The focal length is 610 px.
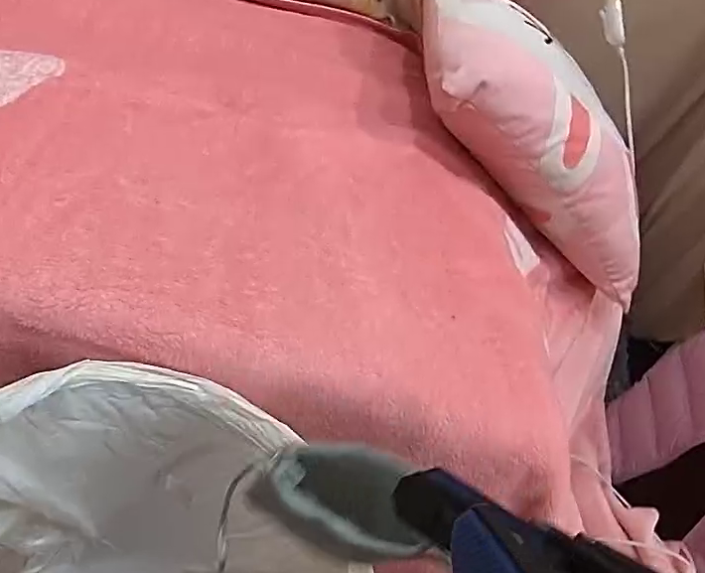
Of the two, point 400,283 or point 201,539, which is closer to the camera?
point 201,539

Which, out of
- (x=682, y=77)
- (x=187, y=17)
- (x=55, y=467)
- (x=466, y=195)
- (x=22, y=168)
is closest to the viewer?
(x=55, y=467)

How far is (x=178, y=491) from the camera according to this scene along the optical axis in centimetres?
37.1

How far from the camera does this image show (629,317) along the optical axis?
3.637 feet

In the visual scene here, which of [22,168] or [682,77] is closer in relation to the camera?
[22,168]

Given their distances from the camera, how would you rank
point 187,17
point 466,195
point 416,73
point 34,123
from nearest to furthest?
point 34,123, point 466,195, point 187,17, point 416,73

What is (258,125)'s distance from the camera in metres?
0.535

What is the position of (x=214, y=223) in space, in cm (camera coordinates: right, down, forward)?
(-9.4, -4.4, 41.3)

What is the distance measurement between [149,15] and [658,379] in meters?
0.832

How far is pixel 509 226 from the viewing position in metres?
0.651

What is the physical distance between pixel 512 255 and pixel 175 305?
36.1 cm

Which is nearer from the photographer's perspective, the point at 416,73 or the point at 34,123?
the point at 34,123

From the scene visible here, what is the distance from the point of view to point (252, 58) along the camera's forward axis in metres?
0.645

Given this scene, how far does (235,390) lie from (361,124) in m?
0.357

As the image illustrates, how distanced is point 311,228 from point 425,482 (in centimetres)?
27.8

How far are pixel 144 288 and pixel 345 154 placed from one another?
0.886ft

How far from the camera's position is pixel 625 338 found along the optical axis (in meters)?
1.104

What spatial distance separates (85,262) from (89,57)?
0.298 meters

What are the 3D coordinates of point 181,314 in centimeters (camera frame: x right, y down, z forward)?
(-9.7, 1.6, 34.0)

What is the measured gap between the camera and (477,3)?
669mm

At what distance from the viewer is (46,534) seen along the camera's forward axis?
0.369 metres

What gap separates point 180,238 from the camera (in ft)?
1.270

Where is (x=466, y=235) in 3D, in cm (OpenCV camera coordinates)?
(10.3, -4.5, 54.0)
